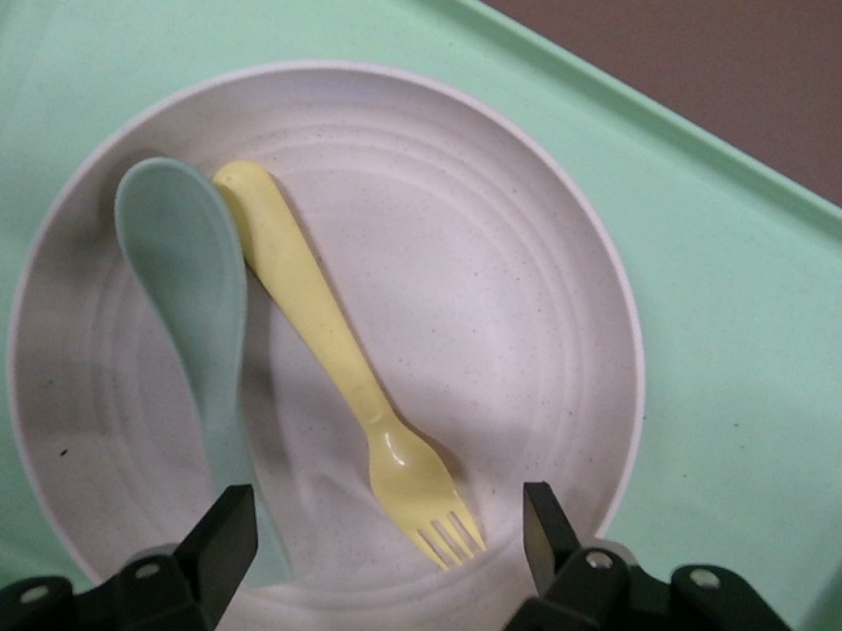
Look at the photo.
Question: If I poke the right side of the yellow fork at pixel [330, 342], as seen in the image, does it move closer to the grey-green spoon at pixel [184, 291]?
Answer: Yes

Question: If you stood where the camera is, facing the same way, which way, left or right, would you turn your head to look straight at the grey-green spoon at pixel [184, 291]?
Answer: Left

